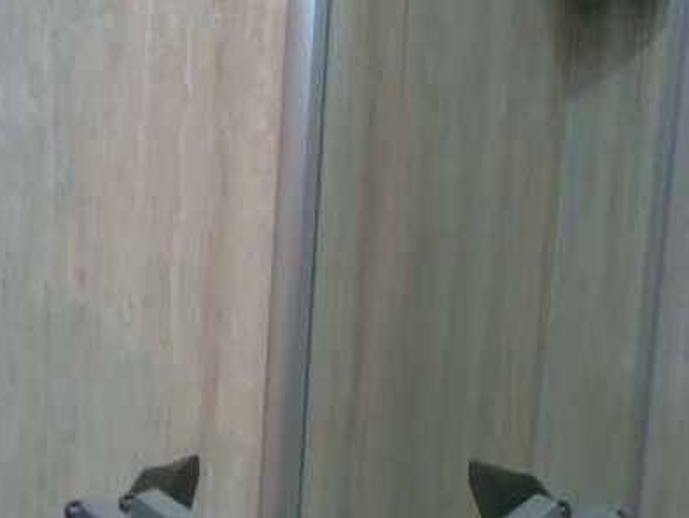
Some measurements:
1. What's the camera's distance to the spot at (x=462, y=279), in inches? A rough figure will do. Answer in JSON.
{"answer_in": 22}
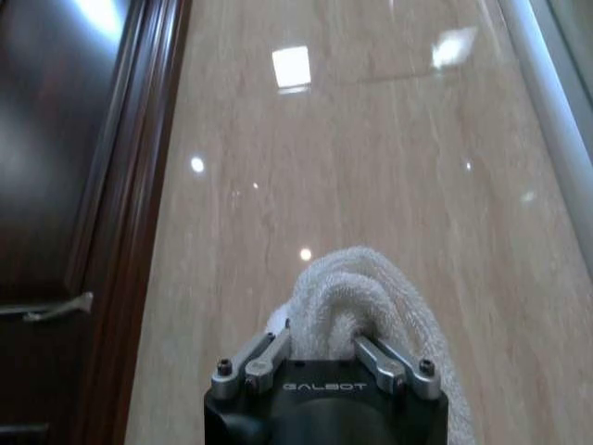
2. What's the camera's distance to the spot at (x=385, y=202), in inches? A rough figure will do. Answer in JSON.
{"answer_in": 15}
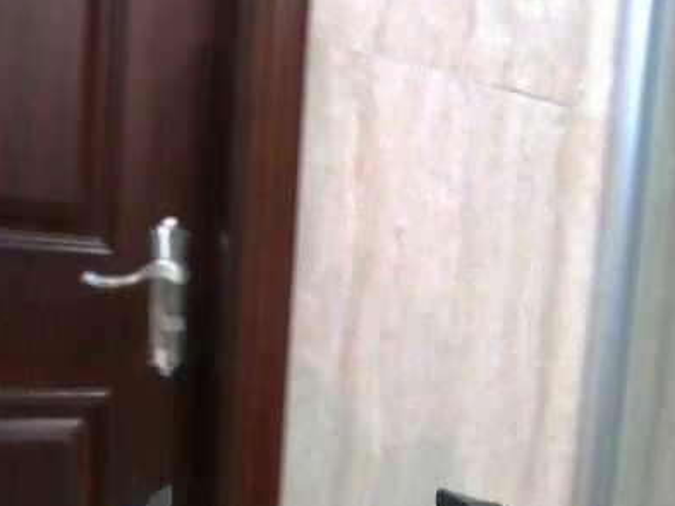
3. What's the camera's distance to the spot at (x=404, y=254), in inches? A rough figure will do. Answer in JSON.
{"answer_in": 29}
